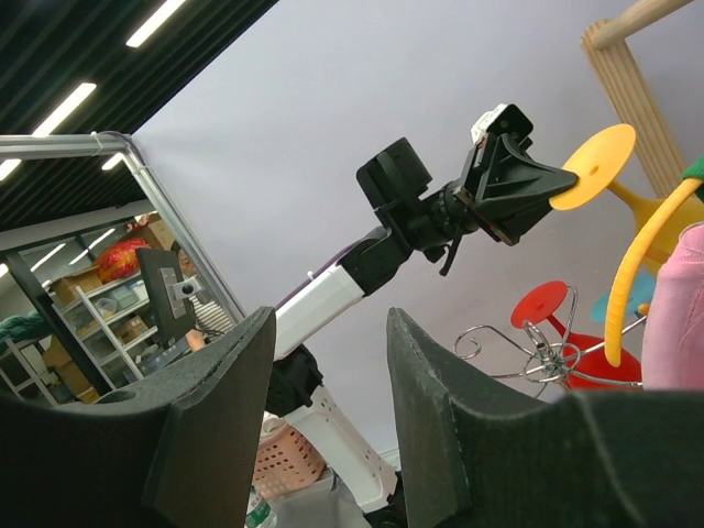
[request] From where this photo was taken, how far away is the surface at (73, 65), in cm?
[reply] 255.6 cm
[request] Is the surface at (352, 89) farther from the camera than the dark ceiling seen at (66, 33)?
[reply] no
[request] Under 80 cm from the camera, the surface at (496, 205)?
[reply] yes
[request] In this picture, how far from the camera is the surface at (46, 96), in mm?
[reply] 2666 mm
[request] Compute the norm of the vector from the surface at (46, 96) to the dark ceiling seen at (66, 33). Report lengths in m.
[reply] 0.559 m
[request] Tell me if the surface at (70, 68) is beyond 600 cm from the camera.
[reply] no
